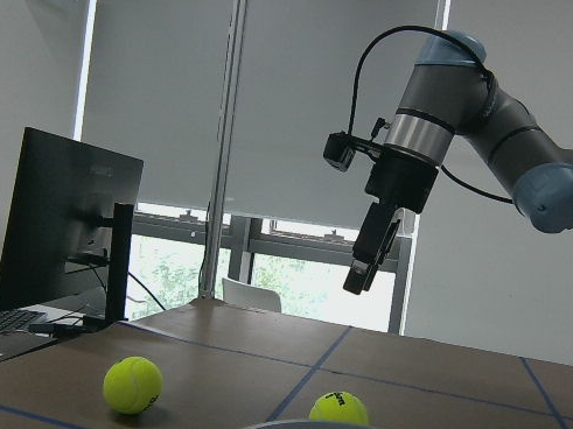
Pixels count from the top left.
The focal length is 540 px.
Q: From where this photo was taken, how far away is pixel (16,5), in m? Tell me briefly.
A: Relative to the camera, pixel (16,5) sits at a depth of 2.332 m.
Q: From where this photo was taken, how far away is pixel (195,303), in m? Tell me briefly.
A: Relative to the camera, pixel (195,303) sits at a depth of 1.333 m.
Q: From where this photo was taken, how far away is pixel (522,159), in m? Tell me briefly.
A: Relative to the camera, pixel (522,159) sits at a depth of 0.600 m.
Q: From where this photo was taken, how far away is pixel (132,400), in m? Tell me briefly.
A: Relative to the camera, pixel (132,400) sits at a depth of 0.632 m.
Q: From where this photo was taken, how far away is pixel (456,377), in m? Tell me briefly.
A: Relative to the camera, pixel (456,377) sits at a depth of 0.979 m.
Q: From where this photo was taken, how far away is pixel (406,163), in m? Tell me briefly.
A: Relative to the camera, pixel (406,163) sits at a depth of 0.610 m.
